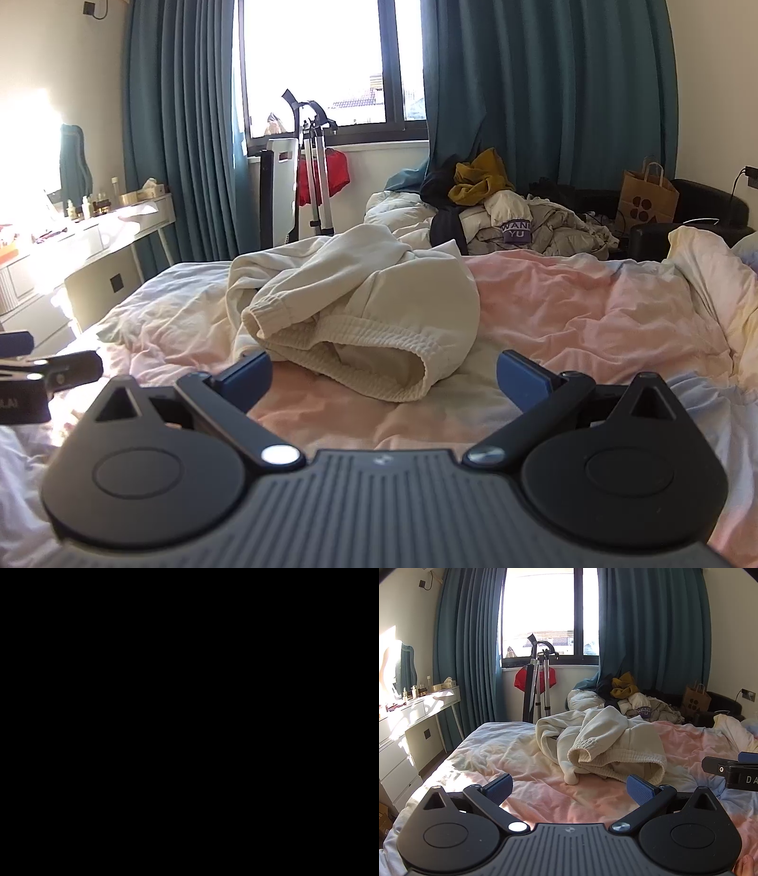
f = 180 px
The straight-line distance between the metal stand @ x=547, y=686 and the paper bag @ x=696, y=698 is 1.4 meters.
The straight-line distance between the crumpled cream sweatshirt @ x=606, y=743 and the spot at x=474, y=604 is 1.9 meters.
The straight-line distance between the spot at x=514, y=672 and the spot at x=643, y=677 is 1.3 meters.
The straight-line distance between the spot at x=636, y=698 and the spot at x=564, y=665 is 0.8 meters.
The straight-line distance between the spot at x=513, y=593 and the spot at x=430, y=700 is 1.4 meters.
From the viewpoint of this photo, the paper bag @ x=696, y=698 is 1.4 meters away.
